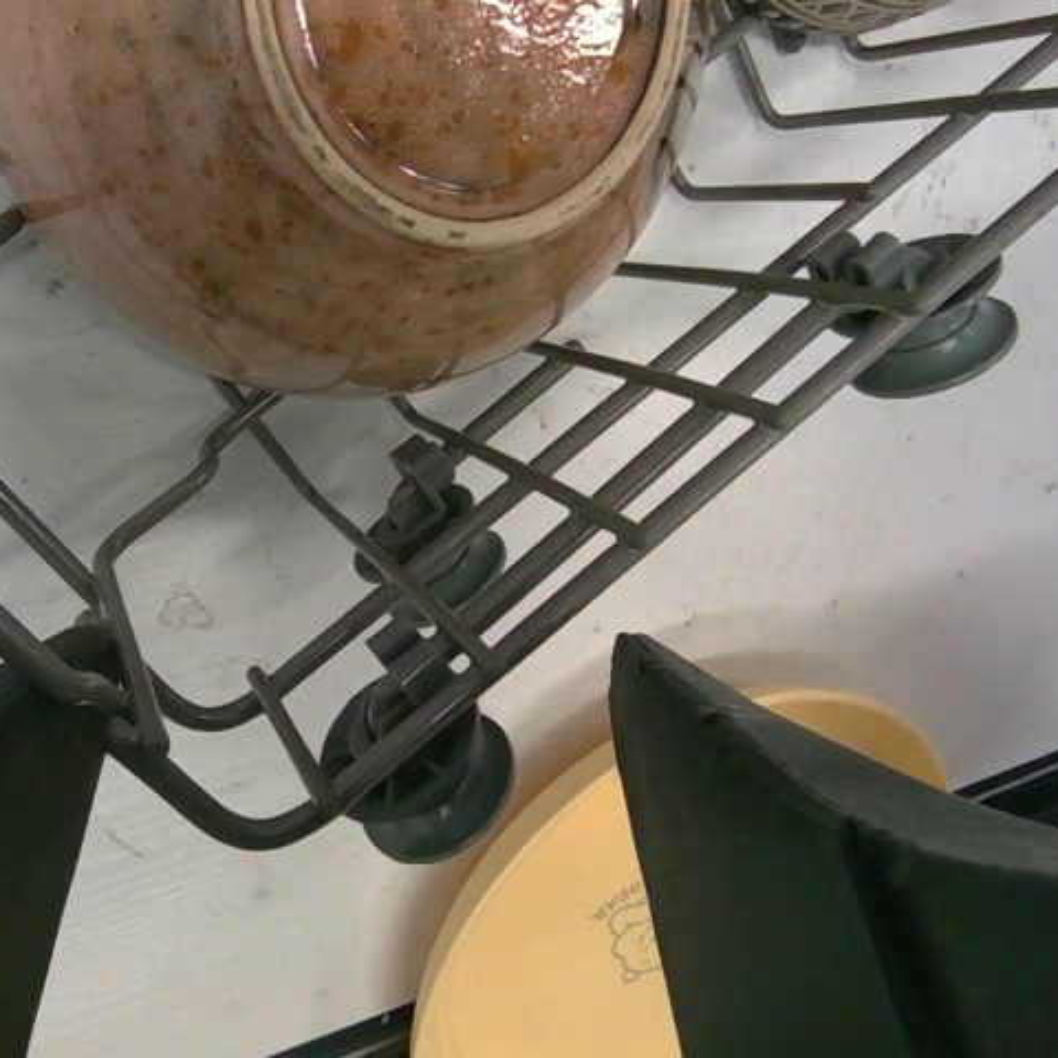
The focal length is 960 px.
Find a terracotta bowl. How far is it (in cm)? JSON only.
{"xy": [342, 181], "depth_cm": 12.4}
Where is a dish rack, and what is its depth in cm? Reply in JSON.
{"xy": [408, 765], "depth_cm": 14.8}
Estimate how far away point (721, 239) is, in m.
0.242
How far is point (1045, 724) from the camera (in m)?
0.368
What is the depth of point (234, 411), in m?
0.208
